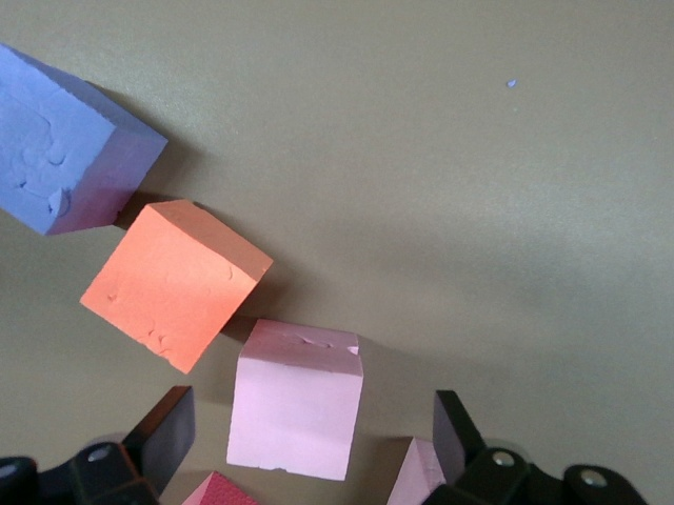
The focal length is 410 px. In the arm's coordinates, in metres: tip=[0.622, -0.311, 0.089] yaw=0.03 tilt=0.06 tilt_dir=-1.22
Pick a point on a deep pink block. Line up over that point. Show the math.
Deep pink block: at (216, 489)
Where the gripper would land: (317, 372)
Gap right in the picture ≈ -0.071 m
Gap up in the picture ≈ -0.102 m
Picture right, in the arm's axes = (cos(yaw), sin(yaw)) = (cos(0.03), sin(0.03)) = (1.000, 0.030)
Picture up, in the arm's axes = (-sin(yaw), cos(yaw)) = (-0.030, 1.000)
Move = gap right * picture right + gap up * picture up = -0.071 * (1.000, 0.030) + (-0.102) * (-0.030, 1.000) = (-0.068, -0.104) m
Goal = tip + move = (0.622, -0.311) + (-0.068, -0.104) = (0.554, -0.415) m
Length of the move = sqrt((-0.068)^2 + (-0.104)^2) = 0.124 m
Lined up already (within 0.02 m)? 0.124 >= 0.02, so no
